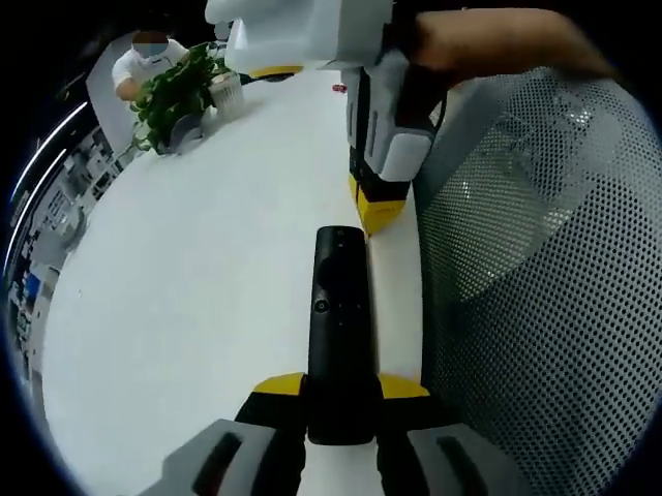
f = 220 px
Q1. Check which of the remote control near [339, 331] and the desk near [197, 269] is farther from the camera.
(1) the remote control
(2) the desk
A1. (2)

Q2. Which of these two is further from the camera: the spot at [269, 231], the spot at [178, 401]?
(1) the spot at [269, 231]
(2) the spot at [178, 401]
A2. (1)

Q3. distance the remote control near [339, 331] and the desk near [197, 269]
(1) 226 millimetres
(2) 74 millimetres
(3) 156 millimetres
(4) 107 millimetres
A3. (3)

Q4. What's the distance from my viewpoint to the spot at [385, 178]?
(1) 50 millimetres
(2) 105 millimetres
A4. (2)

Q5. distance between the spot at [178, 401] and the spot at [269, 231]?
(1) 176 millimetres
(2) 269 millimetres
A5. (1)

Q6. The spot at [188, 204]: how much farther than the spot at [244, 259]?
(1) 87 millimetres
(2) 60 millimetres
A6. (2)

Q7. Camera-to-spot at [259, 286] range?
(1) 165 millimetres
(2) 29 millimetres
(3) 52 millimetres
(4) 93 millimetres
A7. (1)

